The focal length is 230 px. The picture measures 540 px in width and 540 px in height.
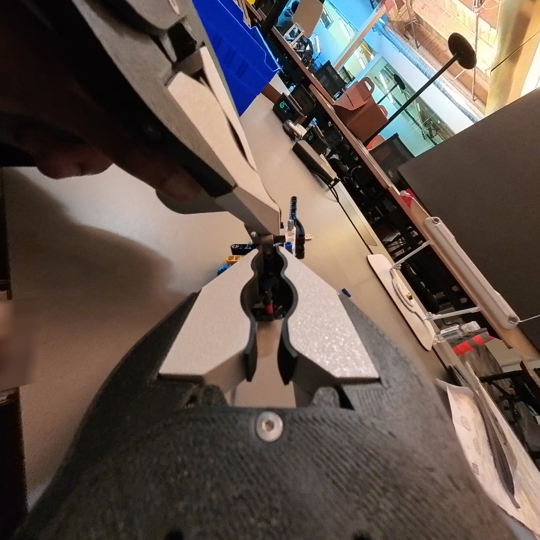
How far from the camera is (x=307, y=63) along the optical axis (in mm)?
2043

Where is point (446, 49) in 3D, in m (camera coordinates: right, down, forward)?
(3.544, -4.437, 4.550)

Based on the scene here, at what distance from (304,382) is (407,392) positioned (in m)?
0.028

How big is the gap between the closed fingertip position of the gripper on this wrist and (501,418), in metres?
0.768

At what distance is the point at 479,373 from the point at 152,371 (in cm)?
555.6

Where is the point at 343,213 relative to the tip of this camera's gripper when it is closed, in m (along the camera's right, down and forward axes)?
(0.190, -0.132, 0.429)

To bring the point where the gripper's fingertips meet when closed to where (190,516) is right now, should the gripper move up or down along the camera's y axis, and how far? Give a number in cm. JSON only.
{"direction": "down", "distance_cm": 5.6}

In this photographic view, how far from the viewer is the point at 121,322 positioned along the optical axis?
0.125 m

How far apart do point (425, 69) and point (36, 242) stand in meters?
7.389

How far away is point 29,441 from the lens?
0.280 feet

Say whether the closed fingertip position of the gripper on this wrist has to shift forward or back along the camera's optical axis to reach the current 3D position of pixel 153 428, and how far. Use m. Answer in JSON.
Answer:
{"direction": "back", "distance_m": 0.103}

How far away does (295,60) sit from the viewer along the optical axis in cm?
204.2

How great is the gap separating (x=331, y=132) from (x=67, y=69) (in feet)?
2.462

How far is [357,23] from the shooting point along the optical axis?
16.370 feet

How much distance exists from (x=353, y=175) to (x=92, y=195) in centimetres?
199.0

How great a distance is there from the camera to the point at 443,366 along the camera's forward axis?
46.8cm

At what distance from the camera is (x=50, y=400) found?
0.094 meters

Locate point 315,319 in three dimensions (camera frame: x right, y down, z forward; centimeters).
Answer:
(1.7, 1.8, 8.2)

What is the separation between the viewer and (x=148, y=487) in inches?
1.63

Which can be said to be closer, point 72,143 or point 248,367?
point 248,367

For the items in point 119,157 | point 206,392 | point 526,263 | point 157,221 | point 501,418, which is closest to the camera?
point 206,392

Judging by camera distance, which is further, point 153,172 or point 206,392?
point 153,172

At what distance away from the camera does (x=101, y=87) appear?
62 mm

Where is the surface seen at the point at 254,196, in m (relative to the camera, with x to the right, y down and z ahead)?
(-0.008, -0.038, 0.117)

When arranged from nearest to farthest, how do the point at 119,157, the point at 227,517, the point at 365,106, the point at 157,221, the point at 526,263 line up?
the point at 227,517
the point at 119,157
the point at 157,221
the point at 526,263
the point at 365,106

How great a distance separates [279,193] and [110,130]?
0.302 meters

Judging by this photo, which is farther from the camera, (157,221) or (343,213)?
(343,213)
